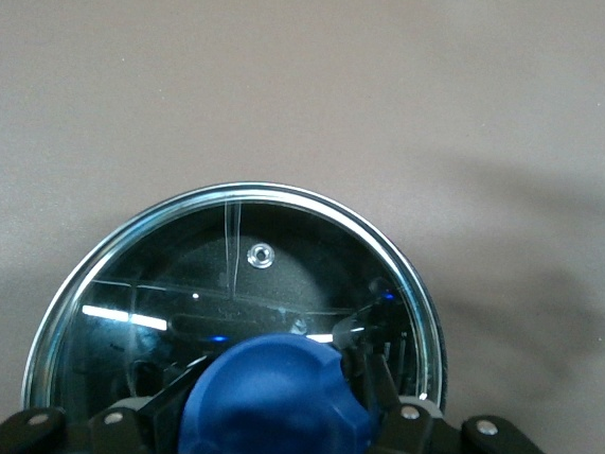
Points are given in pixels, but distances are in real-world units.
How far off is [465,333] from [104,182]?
258mm

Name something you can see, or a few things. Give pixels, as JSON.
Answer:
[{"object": "glass lid", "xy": [239, 281]}]

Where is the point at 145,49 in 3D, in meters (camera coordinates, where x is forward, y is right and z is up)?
(0.265, -0.100, 0.113)

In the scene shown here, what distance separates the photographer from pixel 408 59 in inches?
11.81

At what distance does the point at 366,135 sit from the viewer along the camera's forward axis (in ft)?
0.94

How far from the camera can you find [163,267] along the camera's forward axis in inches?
7.57

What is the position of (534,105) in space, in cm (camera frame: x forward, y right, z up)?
(31.6, 18.3, 9.6)

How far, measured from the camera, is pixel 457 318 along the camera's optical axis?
0.28 meters

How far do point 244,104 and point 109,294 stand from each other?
15.4 cm

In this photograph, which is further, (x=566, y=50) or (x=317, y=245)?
(x=566, y=50)

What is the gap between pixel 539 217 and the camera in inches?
12.05

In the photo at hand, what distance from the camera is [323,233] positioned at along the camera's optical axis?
195 millimetres

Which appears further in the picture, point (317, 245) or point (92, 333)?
point (317, 245)

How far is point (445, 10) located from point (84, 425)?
0.34 metres

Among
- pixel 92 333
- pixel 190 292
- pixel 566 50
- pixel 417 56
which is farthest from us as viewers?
pixel 566 50

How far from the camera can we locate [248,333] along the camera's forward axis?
19.7 cm

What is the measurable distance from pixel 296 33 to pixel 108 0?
0.12 m

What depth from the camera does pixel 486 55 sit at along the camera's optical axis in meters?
0.31
